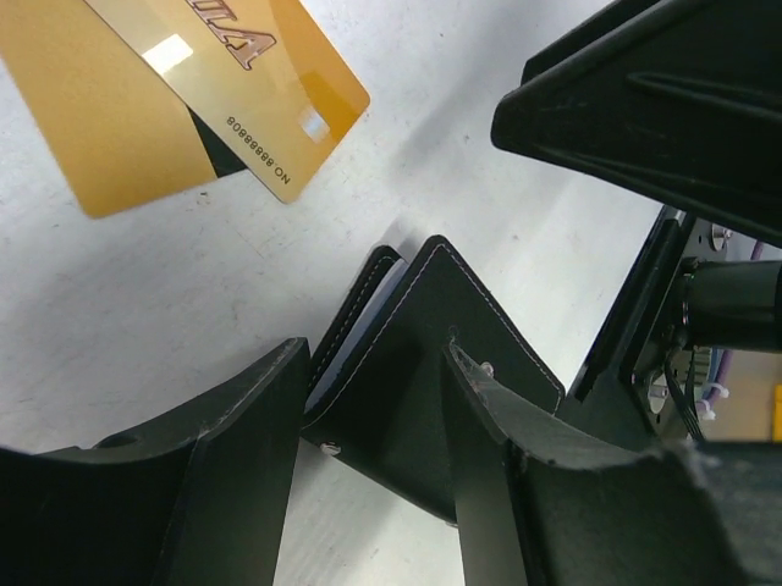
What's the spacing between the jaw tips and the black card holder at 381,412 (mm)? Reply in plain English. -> Straight-line range from the fingertips to the black card holder at 381,412: 20 mm.
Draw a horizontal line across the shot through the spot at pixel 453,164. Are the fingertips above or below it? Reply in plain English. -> In the shot, the fingertips are below the spot at pixel 453,164.
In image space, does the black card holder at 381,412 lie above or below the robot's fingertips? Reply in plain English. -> In the photo, the black card holder at 381,412 is below the robot's fingertips.
